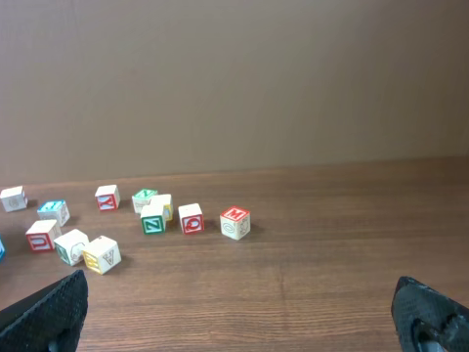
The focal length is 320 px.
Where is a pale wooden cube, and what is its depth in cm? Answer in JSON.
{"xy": [101, 252], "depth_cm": 37.0}
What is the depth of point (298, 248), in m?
0.399
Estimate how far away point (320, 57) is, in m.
0.553
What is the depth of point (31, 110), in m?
0.569
